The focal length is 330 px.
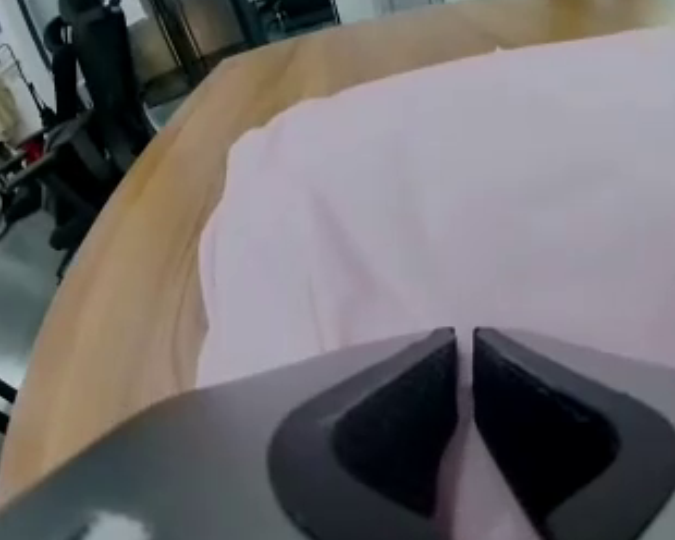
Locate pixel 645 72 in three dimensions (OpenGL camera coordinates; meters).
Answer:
(0.216, 0.134, -0.136)

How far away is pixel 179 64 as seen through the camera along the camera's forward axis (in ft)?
10.934

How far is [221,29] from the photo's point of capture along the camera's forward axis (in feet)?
10.058

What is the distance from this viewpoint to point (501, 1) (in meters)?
0.424

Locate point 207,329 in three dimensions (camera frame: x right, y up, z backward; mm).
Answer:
(-66, -32, -181)

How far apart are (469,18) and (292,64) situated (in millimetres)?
291

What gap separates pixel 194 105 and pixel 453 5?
0.503 meters

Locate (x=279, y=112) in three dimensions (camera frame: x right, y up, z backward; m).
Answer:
(-0.068, 0.159, -0.330)

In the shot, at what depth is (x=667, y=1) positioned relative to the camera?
0.836 ft

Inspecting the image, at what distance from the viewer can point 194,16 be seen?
9.655 ft

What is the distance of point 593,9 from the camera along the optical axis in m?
0.295

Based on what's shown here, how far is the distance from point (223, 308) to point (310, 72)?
33.8 centimetres

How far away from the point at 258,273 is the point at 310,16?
343.4 centimetres

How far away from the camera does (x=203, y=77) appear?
3463 mm

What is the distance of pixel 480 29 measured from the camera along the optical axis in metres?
0.338

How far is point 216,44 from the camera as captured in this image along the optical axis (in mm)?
3195
